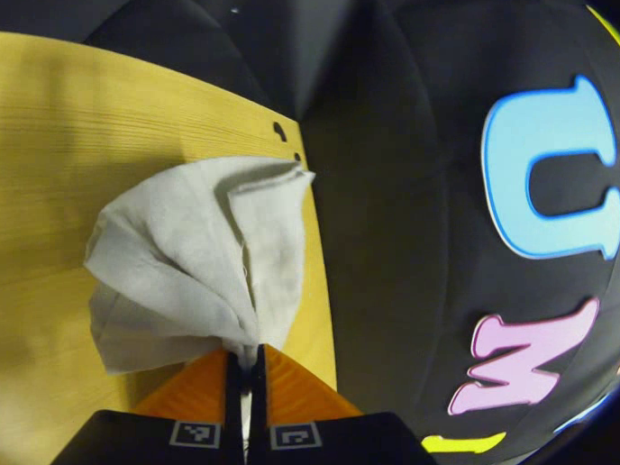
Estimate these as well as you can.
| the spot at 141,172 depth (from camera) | 20.2 centimeters |
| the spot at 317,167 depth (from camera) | 53.4 centimeters |
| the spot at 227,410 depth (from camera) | 7.2 centimeters |
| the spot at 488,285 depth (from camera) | 38.9 centimeters |
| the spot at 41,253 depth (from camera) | 12.0 centimeters |
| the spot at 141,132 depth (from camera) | 20.3 centimeters |
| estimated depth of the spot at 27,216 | 11.2 centimeters |
